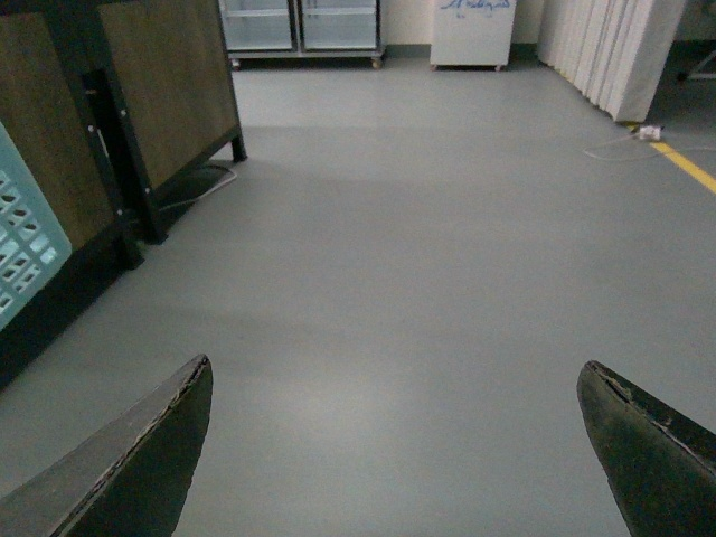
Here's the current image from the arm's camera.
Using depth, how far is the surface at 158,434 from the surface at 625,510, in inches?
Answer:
3.4 in
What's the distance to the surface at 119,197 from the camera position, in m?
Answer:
1.087 m
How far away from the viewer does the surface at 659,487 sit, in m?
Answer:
0.076 m
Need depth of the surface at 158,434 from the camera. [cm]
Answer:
7.5 cm
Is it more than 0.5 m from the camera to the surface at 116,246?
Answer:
Yes
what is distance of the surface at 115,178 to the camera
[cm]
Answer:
111.0 cm
